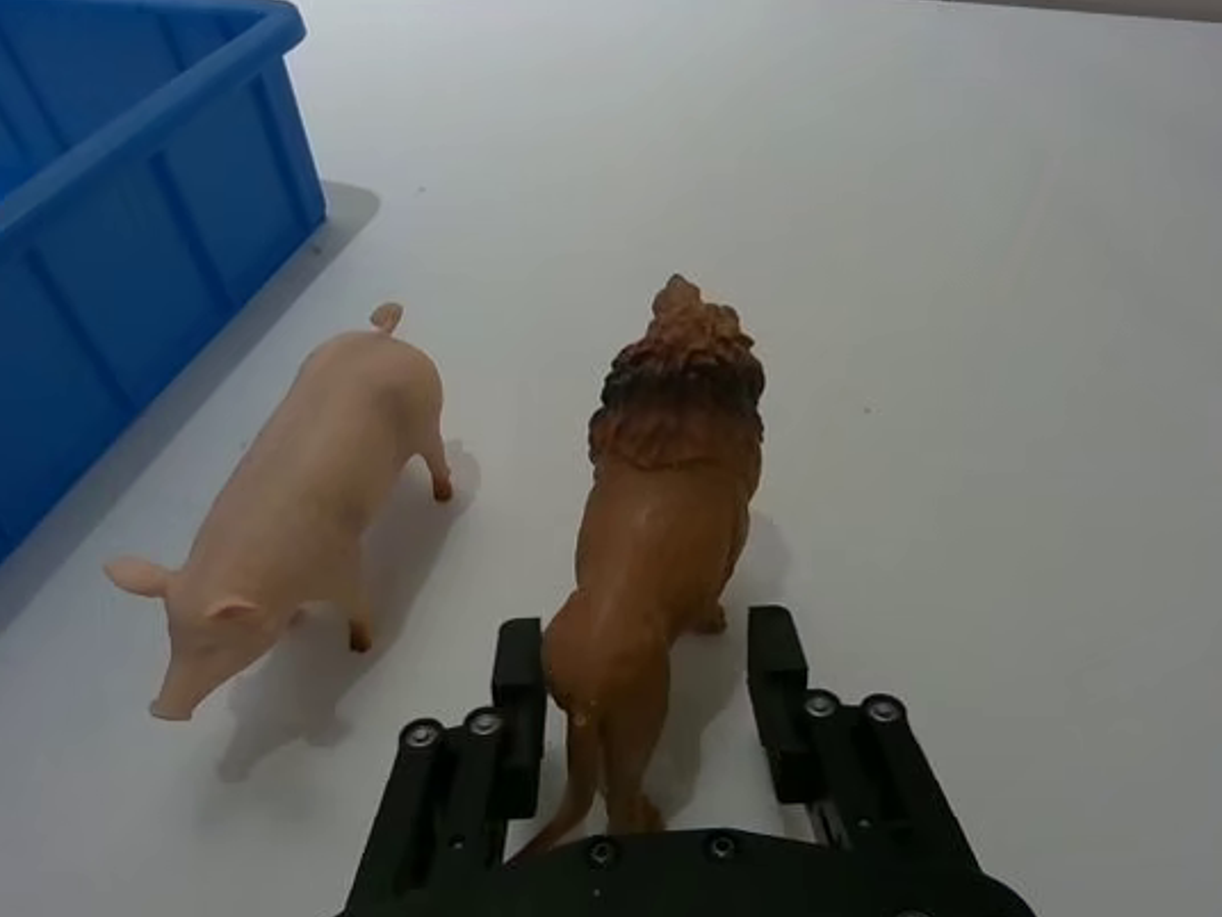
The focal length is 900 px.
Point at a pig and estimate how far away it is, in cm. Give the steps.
Location: (277, 541)
Edge pixels: (160, 686), (441, 396)
Apparent size = √((441 − 160)² + (686 − 396)²) = 404 px
Actual size ≈ 8.2 cm
Depth = focal length × actual size / apparent size = 900 × 8.2 / 404 = 18.3 cm
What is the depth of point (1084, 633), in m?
0.20
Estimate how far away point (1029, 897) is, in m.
0.16
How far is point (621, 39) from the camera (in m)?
0.41
